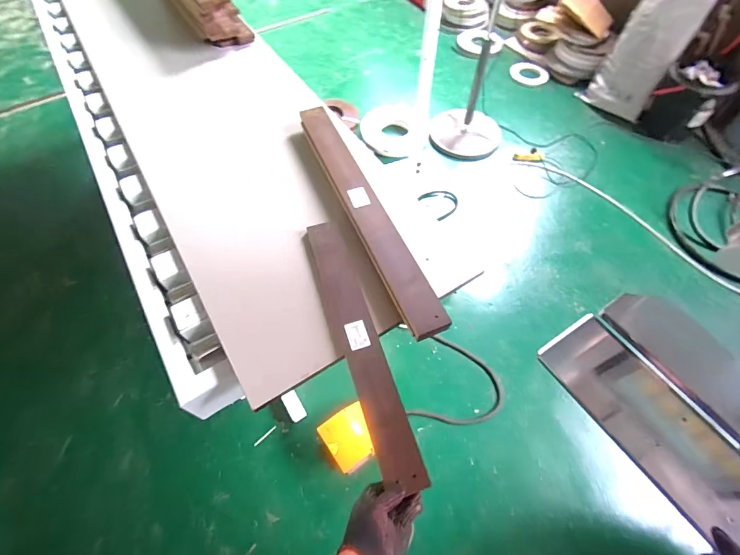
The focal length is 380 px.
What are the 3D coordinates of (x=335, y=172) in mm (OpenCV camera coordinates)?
(-94, -284, 1022)

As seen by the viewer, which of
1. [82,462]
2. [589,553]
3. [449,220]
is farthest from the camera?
[449,220]

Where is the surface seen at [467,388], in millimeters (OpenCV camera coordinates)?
(398, 454, 1544)

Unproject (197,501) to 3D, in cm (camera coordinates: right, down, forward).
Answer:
(-59.5, 77.3, 130.7)

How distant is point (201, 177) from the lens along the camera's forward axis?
1086 mm

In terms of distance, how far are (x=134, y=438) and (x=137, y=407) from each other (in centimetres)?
11.2

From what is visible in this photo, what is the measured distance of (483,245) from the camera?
77.31 inches

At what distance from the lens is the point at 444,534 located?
124.7 centimetres

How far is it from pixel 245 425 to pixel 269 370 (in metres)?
0.766

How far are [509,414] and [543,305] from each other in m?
0.532

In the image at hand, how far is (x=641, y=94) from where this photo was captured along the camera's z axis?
87.33 inches

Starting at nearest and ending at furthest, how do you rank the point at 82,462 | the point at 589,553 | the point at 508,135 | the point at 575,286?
the point at 589,553, the point at 82,462, the point at 575,286, the point at 508,135

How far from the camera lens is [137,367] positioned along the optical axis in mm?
1551

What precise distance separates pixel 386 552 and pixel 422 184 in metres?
1.777

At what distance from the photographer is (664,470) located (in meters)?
1.255

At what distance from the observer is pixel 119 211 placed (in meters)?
1.063

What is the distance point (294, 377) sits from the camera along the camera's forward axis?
0.776 meters

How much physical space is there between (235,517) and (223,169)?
1155 millimetres

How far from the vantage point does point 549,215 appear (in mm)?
2042

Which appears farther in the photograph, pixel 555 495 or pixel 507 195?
pixel 507 195

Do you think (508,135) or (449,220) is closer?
(449,220)

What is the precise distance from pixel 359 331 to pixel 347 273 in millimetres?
148

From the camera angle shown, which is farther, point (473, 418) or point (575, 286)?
point (575, 286)
